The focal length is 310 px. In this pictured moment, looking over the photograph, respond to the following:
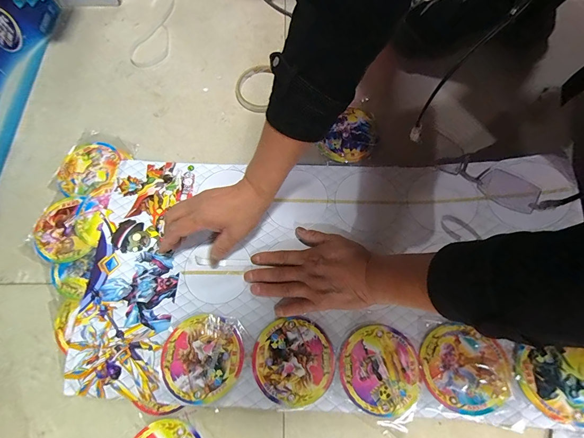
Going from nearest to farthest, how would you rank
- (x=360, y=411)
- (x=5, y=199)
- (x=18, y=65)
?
(x=360, y=411)
(x=5, y=199)
(x=18, y=65)

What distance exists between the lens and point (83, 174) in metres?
0.471

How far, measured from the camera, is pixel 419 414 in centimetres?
35.8

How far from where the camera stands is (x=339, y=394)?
1.191ft

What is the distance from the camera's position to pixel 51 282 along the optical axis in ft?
1.383

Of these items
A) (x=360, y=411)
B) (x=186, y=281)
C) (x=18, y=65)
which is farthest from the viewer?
(x=18, y=65)

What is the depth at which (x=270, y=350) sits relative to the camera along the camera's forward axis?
1.236 feet

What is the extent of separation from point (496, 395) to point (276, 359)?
25.3cm

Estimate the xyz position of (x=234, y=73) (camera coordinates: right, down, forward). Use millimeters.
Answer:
(-98, -248, 530)

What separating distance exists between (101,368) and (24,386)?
106mm

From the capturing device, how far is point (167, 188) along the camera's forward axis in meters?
0.458

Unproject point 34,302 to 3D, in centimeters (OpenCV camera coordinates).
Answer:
(-34.2, 11.1, 41.3)

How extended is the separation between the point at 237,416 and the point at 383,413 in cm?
16.9

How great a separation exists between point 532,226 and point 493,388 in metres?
0.201

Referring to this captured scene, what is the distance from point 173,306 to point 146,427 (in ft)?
0.446

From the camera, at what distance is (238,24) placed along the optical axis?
569 mm

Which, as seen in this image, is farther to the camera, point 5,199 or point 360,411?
point 5,199

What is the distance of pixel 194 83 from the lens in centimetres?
52.4

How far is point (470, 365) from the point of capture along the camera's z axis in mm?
364

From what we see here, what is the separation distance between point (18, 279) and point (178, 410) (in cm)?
28.7

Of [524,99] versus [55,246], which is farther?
[524,99]

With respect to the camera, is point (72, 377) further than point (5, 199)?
No

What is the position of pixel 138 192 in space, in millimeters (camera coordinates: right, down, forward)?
(-223, -38, 453)
